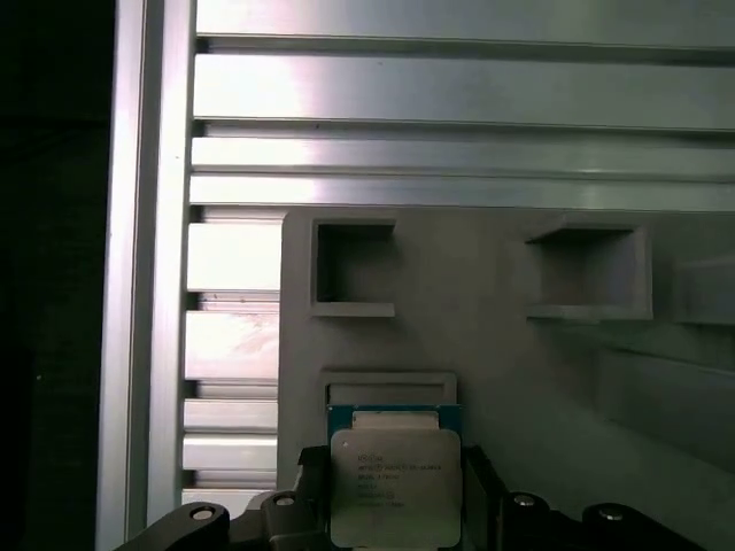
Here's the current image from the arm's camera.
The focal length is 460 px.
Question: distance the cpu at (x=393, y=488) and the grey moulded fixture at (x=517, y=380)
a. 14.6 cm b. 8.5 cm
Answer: b

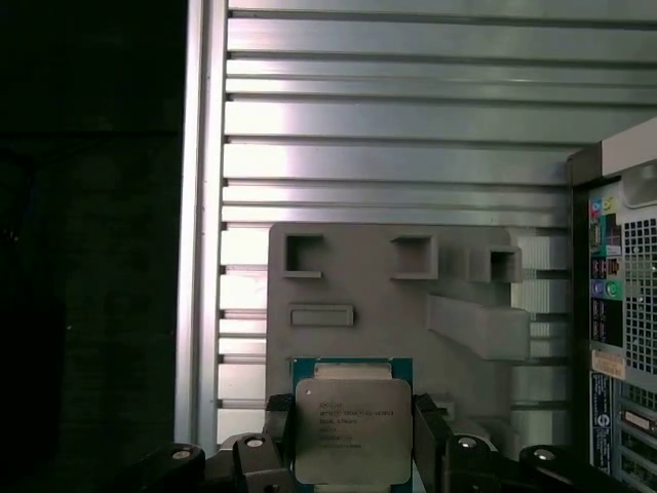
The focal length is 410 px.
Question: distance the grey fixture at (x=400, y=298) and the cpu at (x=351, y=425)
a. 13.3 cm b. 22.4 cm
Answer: b

